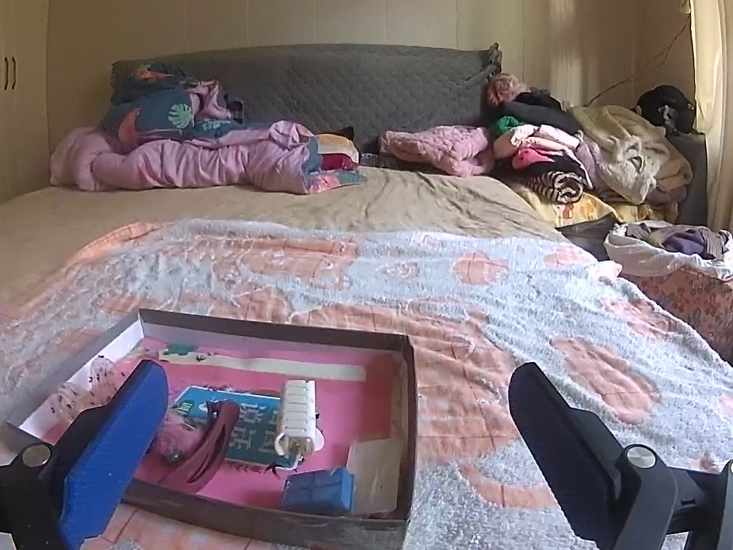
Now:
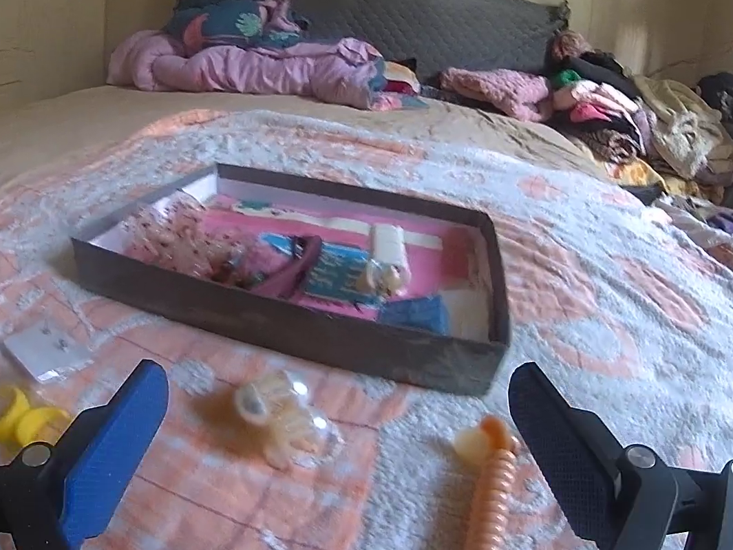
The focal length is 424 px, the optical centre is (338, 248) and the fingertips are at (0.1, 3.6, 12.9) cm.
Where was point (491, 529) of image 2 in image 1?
out of view
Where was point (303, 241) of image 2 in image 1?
[217, 407]
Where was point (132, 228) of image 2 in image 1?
[56, 409]
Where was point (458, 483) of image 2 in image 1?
out of view
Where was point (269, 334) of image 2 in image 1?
[188, 515]
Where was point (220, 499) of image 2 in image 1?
out of view
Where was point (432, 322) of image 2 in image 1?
[333, 499]
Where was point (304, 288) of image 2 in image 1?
[224, 453]
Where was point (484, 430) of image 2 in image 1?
out of view
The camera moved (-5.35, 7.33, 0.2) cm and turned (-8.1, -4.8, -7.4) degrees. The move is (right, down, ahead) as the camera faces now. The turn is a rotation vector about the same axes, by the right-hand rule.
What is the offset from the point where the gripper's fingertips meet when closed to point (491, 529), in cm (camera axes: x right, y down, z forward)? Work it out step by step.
Same point in image 1: out of view, so can't triangulate
Depth by eye ≈ 14.2 cm
Right of the camera ≈ 6.5 cm
Down from the camera ≈ 11.9 cm
From the fingertips = (right, down, depth) - fingertips = (6.5, 11.9, 14.2) - (0.1, 3.6, 12.9) = (6.4, 8.3, 1.3) cm
Between the fingers? no
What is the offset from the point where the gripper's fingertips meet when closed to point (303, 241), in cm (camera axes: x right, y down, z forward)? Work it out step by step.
Same point in image 1: (217, 407)
Lens distortion: too large to triangulate
Depth by eye ≈ 31.5 cm
Right of the camera = (x - centre x) * depth / focal length = (303 - 338) * 31.5 / 424 = -2.6 cm
Down from the camera = (y - centre y) * depth / focal length = (241 - 248) * 31.5 / 424 = -0.5 cm
From the fingertips = (right, down, depth) - fingertips = (-2.6, -0.5, 31.5) - (0.1, 3.6, 12.9) = (-2.7, -4.1, 18.6) cm
Between the fingers? no
